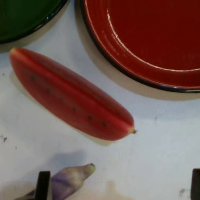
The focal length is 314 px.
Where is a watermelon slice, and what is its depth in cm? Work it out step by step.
Pixel: (72, 96)
Opposite edges: (9, 55), (126, 136)
Apparent span = sqrt((126 - 9)**2 + (136 - 55)**2) = 142 px
True span ~ 14.6 cm
Depth = focal length * true span / apparent span = 314 * 14.6 / 142 = 32.3 cm
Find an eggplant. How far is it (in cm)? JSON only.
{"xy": [70, 180], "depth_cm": 35.1}
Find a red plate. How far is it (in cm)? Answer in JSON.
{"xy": [113, 47], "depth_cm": 37.5}
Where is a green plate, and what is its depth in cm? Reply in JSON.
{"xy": [4, 28], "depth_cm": 40.4}
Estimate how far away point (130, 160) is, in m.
0.38
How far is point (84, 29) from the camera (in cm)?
39.9
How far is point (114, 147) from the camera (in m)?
0.38
